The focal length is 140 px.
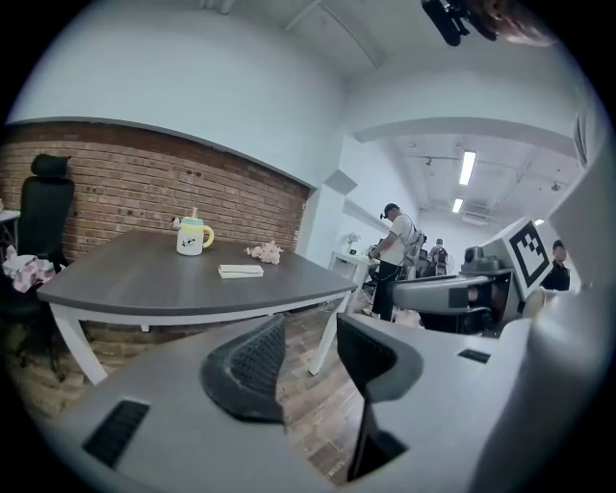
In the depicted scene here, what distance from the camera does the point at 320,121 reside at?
1244 mm

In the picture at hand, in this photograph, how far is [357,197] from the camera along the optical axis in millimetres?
1962

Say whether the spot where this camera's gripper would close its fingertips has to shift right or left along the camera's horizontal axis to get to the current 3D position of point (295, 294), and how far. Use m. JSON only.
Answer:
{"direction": "left", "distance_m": 0.055}

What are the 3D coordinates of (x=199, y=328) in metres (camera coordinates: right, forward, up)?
(-0.893, 0.922, -0.683)

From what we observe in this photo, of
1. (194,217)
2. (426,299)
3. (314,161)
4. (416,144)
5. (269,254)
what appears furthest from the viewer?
(416,144)

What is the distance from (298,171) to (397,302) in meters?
1.369

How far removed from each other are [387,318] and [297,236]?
150.4 centimetres

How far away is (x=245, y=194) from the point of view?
113.3 centimetres

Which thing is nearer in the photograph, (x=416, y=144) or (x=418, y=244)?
(x=418, y=244)

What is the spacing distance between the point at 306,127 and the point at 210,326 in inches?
78.61

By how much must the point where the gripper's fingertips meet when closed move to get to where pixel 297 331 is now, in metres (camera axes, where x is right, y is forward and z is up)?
(-0.118, 1.171, -0.783)

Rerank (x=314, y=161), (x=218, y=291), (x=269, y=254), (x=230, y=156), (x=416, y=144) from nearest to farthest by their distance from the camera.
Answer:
(x=218, y=291), (x=269, y=254), (x=230, y=156), (x=314, y=161), (x=416, y=144)

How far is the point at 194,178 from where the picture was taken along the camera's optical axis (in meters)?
0.847

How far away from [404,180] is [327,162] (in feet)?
10.127

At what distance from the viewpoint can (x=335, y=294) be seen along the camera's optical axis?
2.111 feet

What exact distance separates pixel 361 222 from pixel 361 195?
20.77 inches

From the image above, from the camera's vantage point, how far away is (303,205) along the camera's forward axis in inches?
61.08

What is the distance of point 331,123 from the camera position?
52.74 inches

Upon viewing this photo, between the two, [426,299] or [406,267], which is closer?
[426,299]

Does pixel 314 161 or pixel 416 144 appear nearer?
pixel 314 161

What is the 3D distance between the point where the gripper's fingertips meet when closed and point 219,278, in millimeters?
465

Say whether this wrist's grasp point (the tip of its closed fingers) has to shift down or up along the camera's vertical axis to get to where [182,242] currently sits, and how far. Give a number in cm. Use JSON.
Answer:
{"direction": "up", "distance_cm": 6.7}

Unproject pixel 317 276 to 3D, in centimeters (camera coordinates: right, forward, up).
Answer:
(4.1, 74.4, -16.5)

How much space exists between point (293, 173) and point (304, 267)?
869 millimetres

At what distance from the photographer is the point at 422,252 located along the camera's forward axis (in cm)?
217.0

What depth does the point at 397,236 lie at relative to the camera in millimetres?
1449

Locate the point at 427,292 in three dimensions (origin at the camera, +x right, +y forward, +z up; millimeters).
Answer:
(111, 111, -44)
